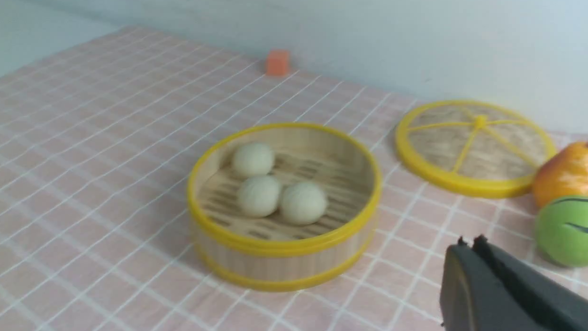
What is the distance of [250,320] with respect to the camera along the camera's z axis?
42.3cm

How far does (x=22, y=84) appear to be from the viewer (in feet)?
2.858

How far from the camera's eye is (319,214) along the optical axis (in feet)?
1.564

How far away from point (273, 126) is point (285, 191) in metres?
0.123

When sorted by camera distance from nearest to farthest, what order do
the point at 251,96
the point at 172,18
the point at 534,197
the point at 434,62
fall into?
the point at 534,197 → the point at 434,62 → the point at 251,96 → the point at 172,18

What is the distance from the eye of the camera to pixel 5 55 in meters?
0.972

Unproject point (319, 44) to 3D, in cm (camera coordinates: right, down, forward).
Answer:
(4.8, -22.9, 81.9)

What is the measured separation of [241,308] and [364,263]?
5.64 inches

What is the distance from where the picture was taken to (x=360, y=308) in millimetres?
431

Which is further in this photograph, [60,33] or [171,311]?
[60,33]

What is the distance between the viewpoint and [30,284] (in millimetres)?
468

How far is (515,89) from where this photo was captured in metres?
0.671

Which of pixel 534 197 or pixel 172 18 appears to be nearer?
pixel 534 197

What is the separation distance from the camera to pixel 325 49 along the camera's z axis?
817 mm

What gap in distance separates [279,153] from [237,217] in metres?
0.127

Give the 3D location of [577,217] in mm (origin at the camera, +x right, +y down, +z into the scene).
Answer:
(284, 52, 426)

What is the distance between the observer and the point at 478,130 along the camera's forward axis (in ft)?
2.025

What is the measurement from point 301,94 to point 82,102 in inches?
15.79

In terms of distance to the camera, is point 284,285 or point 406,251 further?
point 406,251

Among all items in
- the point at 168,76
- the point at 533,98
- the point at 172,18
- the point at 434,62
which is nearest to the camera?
the point at 533,98

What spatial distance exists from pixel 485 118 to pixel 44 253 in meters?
0.612

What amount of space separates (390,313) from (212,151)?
0.902 ft

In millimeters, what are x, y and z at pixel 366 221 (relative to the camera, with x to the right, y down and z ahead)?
(76, 60, 454)
